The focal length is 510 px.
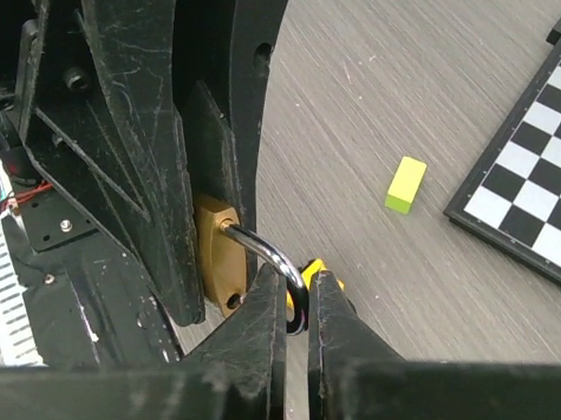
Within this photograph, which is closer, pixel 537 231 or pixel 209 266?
pixel 209 266

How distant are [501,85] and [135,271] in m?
0.46

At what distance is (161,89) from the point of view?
13.0 centimetres

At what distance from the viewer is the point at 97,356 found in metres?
0.43

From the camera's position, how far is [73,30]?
0.13 meters

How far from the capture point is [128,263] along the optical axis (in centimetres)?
47.4

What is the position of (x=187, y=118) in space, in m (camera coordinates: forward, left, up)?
(0.160, 0.029, 0.028)

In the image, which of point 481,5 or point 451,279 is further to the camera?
point 481,5

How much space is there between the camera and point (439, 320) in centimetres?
44.7

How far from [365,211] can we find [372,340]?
0.42 metres

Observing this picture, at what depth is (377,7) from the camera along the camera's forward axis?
2.165 ft

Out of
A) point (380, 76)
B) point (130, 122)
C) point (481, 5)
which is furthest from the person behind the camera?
point (481, 5)

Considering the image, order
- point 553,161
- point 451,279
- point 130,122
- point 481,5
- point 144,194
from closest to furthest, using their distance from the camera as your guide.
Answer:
point 130,122, point 144,194, point 451,279, point 553,161, point 481,5

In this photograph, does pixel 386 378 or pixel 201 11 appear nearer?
pixel 386 378

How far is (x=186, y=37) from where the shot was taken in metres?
0.15

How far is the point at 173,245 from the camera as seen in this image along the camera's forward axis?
14.9 centimetres

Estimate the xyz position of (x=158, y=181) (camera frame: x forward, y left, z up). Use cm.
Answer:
(14.0, 3.2, 0.8)

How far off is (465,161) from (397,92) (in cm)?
11.6

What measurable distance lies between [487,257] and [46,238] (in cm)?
41.4

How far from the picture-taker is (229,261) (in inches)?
6.18

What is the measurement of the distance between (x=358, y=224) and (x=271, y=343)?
0.42 meters

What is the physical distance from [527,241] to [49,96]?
438mm

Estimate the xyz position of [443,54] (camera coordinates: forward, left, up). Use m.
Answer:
(0.618, -0.200, 0.191)
